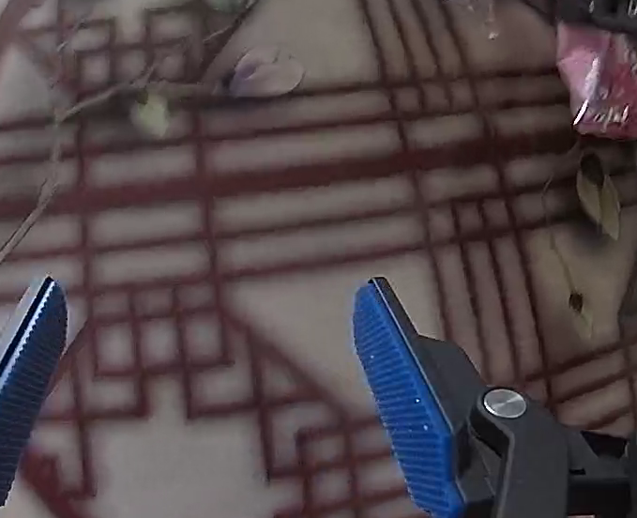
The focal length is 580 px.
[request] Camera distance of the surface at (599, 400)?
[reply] The surface at (599, 400) sits about 23.7 cm away.
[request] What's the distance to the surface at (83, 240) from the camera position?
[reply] 21.1 cm from the camera.
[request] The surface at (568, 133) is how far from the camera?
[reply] Depth: 26.3 cm.
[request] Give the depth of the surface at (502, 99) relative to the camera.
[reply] Depth: 26.0 cm.
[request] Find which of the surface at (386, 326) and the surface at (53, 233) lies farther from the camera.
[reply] The surface at (53, 233) is more distant.
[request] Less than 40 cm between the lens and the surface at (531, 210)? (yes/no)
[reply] Yes.
